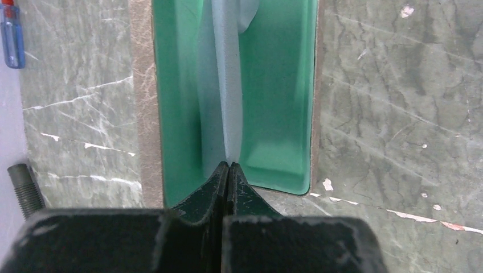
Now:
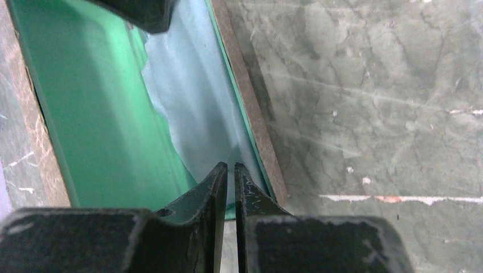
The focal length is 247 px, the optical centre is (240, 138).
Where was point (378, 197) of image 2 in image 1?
[443, 223]
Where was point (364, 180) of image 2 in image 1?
[435, 207]
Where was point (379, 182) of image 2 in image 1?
[448, 211]
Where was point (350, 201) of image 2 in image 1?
[416, 220]
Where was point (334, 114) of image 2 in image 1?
[424, 146]
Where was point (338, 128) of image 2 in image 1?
[424, 159]
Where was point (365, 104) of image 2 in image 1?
[457, 146]
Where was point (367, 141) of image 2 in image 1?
[449, 176]
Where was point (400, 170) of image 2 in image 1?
[471, 206]
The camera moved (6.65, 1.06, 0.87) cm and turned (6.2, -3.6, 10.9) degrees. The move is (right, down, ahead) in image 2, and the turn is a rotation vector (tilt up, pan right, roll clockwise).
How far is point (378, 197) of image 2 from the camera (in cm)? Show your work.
In image 1: (443, 223)
Lens distortion: small
Without the rotation = (443, 223) rotated by (-6.2, 3.6, -10.9) degrees = (495, 214)
Disparity in x = 495 − 378 = 117 px
Pixels from centre = 495 − 240 = 255 px
Depth = (focal length × move right − pixels from centre × move ahead) / disparity = (247 × 6.65 − 255 × 0.87) / 117 = (1642.55 − 221.85) / 117 = 1420.7 / 117 = 12.1 cm
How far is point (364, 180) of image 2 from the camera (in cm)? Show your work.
In image 1: (435, 207)
Lens distortion: small
Without the rotation = (435, 207) rotated by (-6.2, 3.6, -10.9) degrees = (481, 198)
Disparity in x = 481 − 364 = 117 px
Pixels from centre = 481 − 240 = 241 px
Depth = (focal length × move right − pixels from centre × move ahead) / disparity = (247 × 6.65 − 241 × 0.87) / 117 = (1642.55 − 209.67) / 117 = 1432.88 / 117 = 12.2 cm
